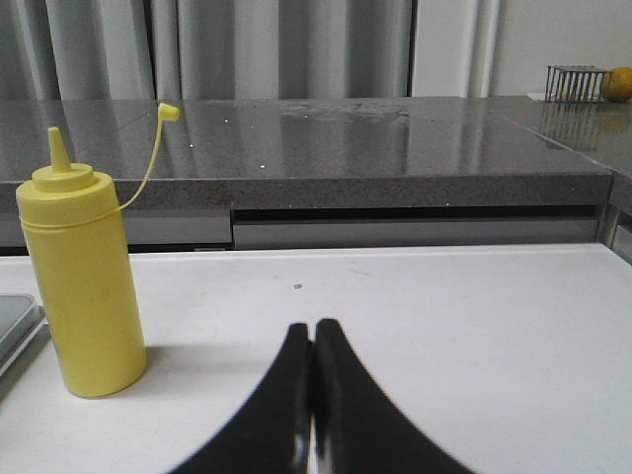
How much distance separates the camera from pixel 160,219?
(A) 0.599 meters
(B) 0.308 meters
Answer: (A)
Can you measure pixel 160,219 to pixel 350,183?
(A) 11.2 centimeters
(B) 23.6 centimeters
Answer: (B)
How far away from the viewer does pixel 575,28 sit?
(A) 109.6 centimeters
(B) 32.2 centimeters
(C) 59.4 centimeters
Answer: (A)
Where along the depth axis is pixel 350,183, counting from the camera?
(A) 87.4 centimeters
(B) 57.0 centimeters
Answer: (B)
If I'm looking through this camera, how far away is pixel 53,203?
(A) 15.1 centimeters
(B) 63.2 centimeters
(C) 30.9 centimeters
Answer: (C)
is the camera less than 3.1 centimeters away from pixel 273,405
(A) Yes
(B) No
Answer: (B)
